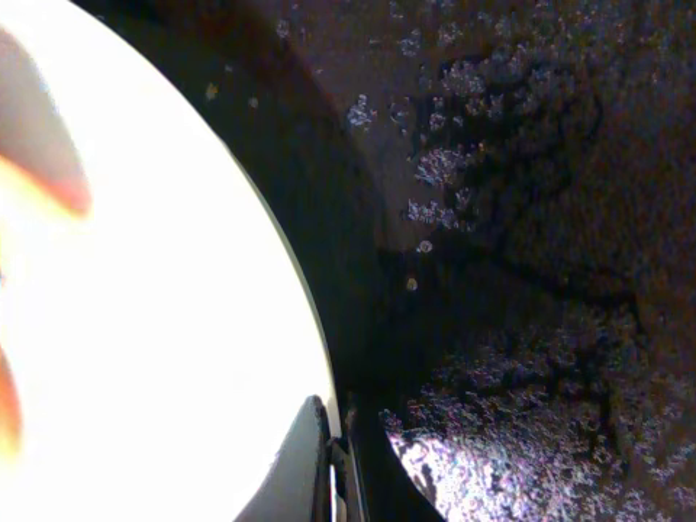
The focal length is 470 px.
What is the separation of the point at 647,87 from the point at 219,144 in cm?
7.1

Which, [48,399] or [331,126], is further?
[48,399]

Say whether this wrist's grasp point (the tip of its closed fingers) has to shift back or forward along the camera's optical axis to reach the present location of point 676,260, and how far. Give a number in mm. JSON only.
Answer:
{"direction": "back", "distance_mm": 20}

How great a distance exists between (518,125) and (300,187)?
3.9 cm

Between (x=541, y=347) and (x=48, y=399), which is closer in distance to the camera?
(x=541, y=347)

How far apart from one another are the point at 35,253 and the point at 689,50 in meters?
0.135

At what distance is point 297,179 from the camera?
8.9 cm

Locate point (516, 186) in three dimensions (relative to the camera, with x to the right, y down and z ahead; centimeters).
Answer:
(2.8, -1.2, 7.8)

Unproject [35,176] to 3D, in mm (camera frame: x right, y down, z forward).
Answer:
(-74, -20, 107)

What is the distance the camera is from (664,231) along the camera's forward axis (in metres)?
0.074

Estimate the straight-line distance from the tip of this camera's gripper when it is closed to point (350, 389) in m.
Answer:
0.010

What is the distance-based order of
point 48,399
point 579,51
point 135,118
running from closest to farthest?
point 579,51
point 135,118
point 48,399

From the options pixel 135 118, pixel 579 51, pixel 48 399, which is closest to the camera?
pixel 579 51

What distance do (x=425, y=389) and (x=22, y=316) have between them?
103 mm

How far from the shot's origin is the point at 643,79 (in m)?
0.071

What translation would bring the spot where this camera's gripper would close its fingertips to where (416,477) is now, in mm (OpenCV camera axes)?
(19, 9, 0)

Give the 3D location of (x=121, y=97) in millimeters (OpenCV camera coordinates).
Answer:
(-47, -34, 94)

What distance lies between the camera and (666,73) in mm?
70

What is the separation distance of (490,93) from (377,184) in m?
0.024

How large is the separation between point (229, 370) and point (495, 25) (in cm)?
8.4

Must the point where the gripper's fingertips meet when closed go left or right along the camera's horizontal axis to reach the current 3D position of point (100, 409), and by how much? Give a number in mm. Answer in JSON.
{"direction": "left", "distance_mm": 58}

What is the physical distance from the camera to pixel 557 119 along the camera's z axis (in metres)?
0.075

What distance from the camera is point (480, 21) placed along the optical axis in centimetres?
7.5

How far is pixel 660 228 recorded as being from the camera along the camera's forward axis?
7.4 cm

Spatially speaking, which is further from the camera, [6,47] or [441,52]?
[6,47]

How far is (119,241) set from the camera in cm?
10.3

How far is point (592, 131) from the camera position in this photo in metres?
0.074
